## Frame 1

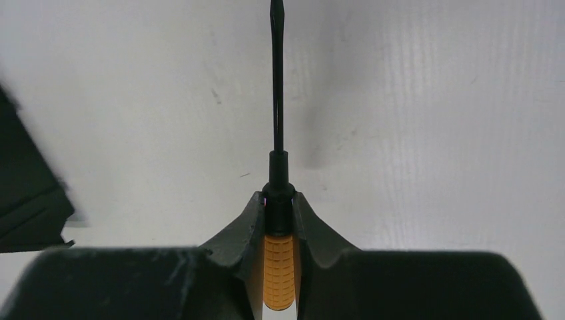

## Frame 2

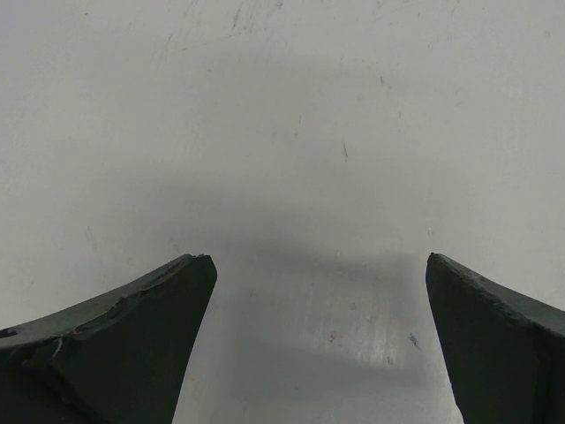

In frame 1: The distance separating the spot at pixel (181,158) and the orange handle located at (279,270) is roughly 15.0cm.
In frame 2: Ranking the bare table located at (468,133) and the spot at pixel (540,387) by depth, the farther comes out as the bare table located at (468,133).
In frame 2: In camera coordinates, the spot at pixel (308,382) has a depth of 17.0cm.
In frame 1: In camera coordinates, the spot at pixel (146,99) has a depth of 23.1cm.
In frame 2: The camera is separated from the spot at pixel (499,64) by 22.2cm.
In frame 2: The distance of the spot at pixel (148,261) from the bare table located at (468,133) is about 18.4cm.
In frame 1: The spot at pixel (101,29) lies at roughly 21.2cm from the camera.
